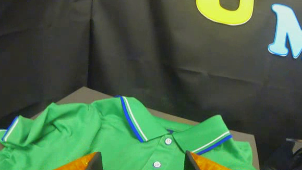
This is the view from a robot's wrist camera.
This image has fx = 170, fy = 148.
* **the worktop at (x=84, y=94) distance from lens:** 348 mm.
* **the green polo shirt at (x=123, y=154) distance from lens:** 199 mm.
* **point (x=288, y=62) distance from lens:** 625 mm.
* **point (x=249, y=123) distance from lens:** 774 mm.
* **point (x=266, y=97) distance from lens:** 709 mm.
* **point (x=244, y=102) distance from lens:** 751 mm.
